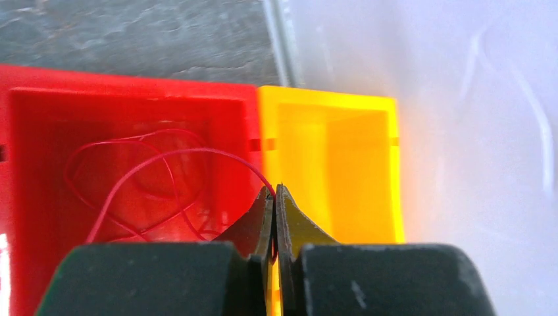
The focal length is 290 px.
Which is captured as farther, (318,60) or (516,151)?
(318,60)

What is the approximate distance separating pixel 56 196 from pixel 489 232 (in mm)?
279

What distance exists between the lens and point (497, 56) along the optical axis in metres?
0.163

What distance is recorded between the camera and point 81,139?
18.3 cm

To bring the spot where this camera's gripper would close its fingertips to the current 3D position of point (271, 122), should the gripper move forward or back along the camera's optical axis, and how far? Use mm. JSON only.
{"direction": "forward", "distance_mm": 19}

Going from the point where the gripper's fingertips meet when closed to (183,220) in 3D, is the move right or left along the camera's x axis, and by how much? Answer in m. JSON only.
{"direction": "left", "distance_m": 0.070}

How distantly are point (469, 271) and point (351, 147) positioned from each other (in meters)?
0.225

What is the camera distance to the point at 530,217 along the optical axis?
0.168 meters

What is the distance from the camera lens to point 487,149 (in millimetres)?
178

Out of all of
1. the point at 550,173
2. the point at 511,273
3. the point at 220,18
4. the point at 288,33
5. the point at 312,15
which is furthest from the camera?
the point at 288,33

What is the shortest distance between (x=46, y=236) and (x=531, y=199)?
27.1cm

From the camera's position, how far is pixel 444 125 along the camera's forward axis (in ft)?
0.650

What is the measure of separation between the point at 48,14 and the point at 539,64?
291mm

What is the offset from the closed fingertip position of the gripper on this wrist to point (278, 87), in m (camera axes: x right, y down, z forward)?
(0.002, -0.060, 0.023)

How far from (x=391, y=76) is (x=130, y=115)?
191mm

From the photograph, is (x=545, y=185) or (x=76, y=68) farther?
(x=76, y=68)

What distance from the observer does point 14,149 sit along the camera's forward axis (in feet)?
0.376

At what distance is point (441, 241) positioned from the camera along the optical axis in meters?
0.221

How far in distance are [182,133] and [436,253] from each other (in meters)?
0.204

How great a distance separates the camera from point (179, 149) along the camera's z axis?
214 mm

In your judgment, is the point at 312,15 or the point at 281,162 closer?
the point at 281,162

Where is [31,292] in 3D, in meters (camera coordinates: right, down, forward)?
(-0.104, 0.057, 0.120)

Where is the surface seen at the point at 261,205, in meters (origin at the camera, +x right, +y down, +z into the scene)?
(-0.006, 0.019, 0.112)

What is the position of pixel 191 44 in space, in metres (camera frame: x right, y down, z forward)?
(-0.069, -0.091, 0.226)

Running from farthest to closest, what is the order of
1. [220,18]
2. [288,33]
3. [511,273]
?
[288,33] > [220,18] > [511,273]

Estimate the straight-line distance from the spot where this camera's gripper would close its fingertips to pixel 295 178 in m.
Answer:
0.116

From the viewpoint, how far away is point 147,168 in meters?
0.204
